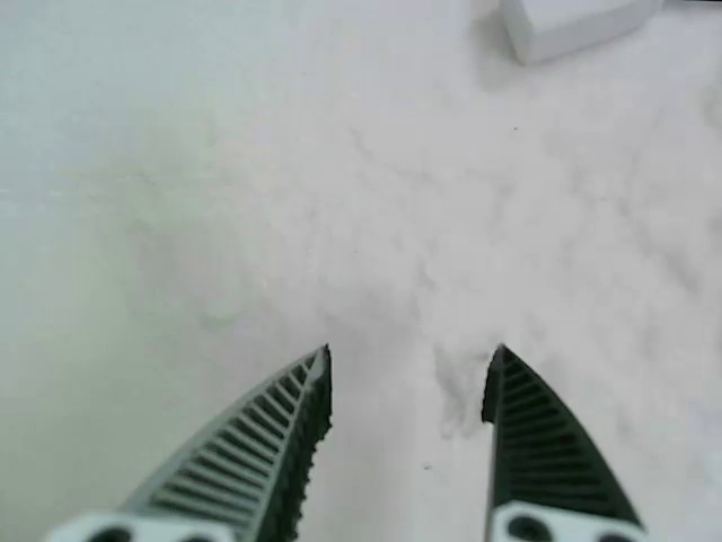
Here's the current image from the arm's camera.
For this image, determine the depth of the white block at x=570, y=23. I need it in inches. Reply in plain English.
The estimated depth of the white block at x=570, y=23 from the camera is 6.5 in.
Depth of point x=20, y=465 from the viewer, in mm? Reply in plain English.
Along the camera's viewing axis, point x=20, y=465 is 192 mm out.
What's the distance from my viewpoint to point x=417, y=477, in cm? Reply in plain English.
From the viewpoint of this photo, point x=417, y=477 is 16.6 cm away.
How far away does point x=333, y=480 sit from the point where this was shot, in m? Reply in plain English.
Looking through the camera, point x=333, y=480 is about 0.171 m away.
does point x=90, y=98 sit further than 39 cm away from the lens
no
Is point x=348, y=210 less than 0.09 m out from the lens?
no
